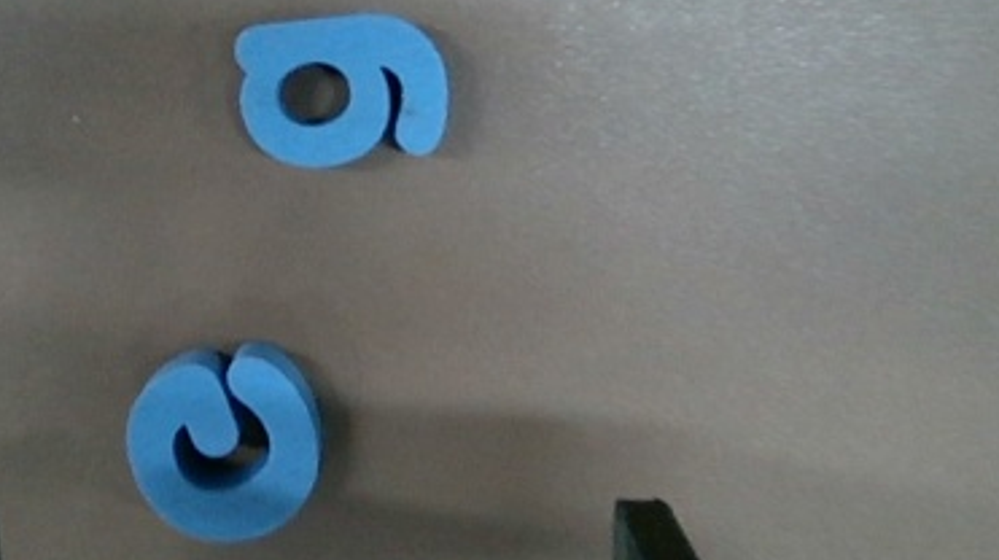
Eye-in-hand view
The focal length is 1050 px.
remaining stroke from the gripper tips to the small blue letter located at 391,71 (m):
0.010
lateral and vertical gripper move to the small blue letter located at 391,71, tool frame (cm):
right by 1.3, then up by 7.0
